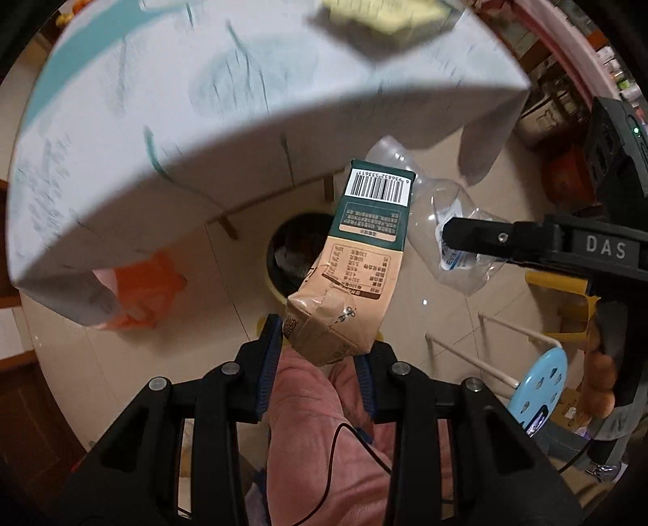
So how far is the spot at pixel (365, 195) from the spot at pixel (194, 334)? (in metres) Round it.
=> 0.92
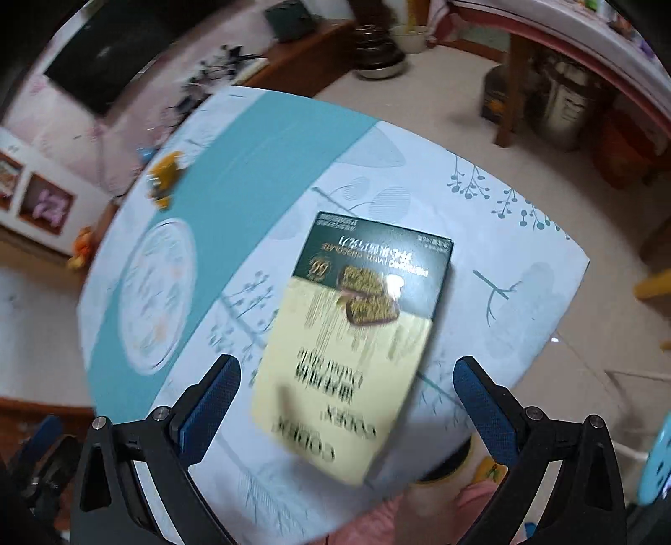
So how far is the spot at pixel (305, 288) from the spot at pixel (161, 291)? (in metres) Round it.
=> 0.21
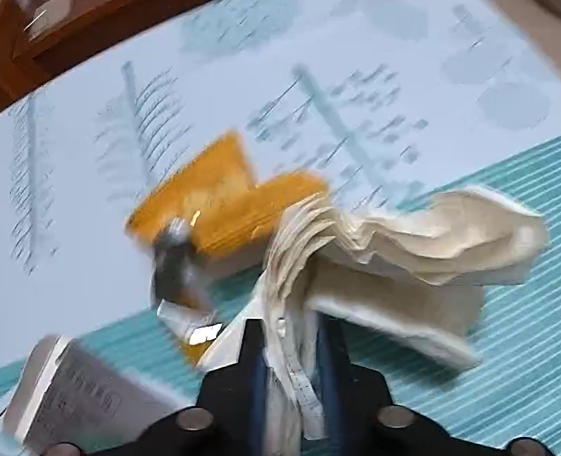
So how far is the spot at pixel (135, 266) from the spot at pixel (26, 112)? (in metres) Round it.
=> 0.17
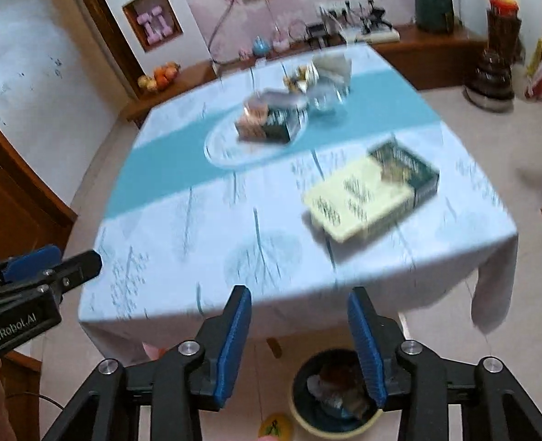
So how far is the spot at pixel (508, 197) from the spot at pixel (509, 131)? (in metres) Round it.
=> 0.57
